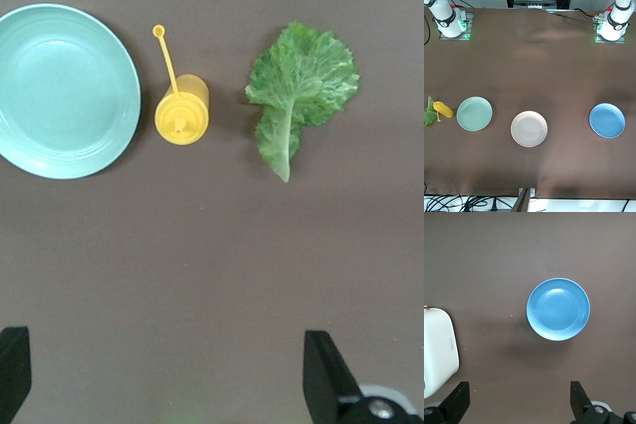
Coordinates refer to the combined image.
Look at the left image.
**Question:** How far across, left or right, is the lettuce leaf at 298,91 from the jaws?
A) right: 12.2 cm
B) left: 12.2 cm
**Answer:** A)

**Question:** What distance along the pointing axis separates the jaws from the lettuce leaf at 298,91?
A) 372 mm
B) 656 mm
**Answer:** A)

